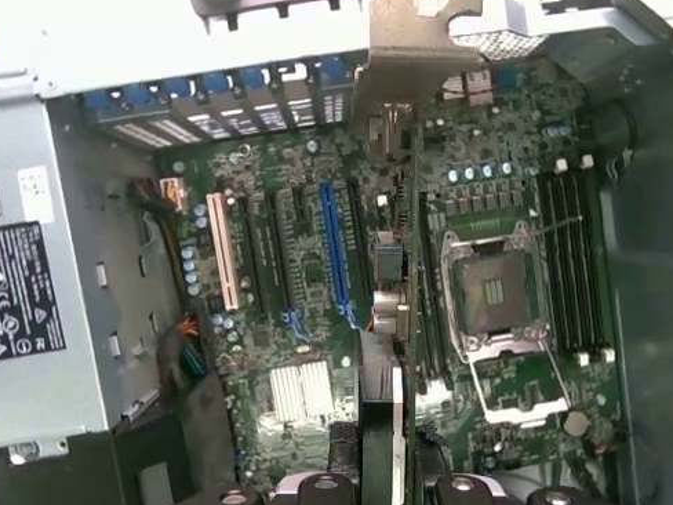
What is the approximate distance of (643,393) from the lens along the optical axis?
0.38 m

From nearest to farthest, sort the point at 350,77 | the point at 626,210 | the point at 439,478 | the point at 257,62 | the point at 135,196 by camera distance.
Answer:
the point at 439,478 < the point at 257,62 < the point at 350,77 < the point at 135,196 < the point at 626,210

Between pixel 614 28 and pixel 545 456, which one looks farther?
pixel 545 456

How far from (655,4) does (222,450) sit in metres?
0.36

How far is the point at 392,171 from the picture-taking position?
1.339 ft

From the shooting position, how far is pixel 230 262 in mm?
401

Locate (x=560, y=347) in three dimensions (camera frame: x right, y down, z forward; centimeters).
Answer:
(17.4, 7.3, 41.1)

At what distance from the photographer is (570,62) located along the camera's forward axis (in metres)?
0.34

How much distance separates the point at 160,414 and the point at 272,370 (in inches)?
4.75

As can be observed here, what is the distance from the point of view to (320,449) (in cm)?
41.6

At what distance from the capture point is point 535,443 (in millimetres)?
417

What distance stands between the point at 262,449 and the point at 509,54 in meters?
0.34

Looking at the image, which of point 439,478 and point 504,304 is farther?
point 504,304

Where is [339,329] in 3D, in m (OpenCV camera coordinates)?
(0.003, 0.058, 0.412)

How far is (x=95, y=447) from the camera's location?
10.59 inches

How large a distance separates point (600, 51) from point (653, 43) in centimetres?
3.9

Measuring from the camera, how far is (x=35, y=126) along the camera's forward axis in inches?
10.35
